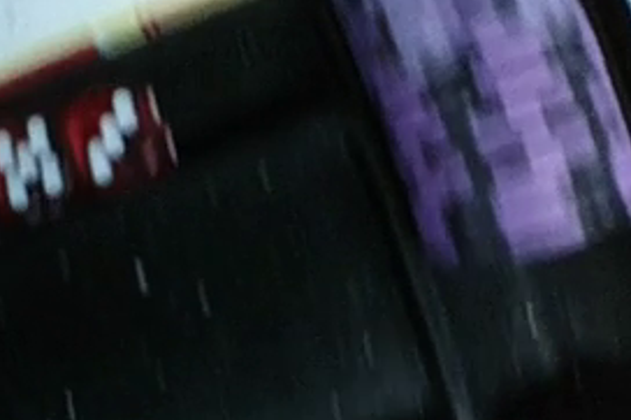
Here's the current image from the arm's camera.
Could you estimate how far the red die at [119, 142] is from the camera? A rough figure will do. I'd estimate 0.13 m.
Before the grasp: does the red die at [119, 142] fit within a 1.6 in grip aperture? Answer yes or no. Yes
